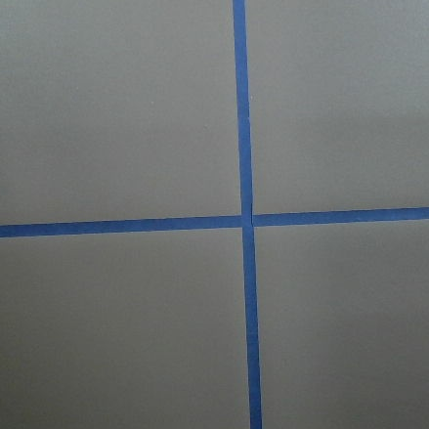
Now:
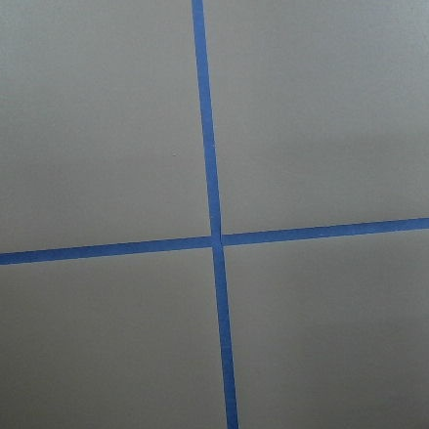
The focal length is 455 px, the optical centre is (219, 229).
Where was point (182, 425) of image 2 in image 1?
[202, 413]
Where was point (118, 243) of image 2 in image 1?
[142, 219]
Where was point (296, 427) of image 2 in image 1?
[322, 420]
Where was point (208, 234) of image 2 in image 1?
[238, 213]
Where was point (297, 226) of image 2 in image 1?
[334, 208]
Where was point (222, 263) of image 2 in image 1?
[252, 245]
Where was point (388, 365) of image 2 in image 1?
[422, 360]
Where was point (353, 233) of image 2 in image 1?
[392, 218]
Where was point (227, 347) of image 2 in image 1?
[253, 333]
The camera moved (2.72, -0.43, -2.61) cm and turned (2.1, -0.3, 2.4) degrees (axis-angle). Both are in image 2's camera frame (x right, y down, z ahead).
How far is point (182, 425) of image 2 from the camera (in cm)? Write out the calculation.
Match in image 1: (202, 413)
Lens distortion: small
Without the rotation = (202, 413) rotated by (-2.1, 0.3, -2.4) degrees = (212, 433)
Parallax in x = 212 - 182 = 30 px
Pixels from centre = 212 - 219 = -7 px
Depth = (focal length · move right - pixels from centre · move ahead) / parallax = (455 · 2.72 - (-7) · (-2.61)) / 30 = (1237.6 - 18.27) / 30 = 1219.33 / 30 = 40.6 cm
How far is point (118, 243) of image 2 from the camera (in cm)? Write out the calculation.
Match in image 1: (142, 219)
Lens distortion: small
Without the rotation = (142, 219) rotated by (-2.1, 0.3, -2.4) degrees = (144, 239)
Parallax in x = 144 - 118 = 26 px
Pixels from centre = 144 - 219 = -75 px
Depth = (focal length · move right - pixels from centre · move ahead) / parallax = (455 · 2.72 - (-75) · (-2.61)) / 26 = (1237.6 - 195.75) / 26 = 1041.85 / 26 = 40.1 cm
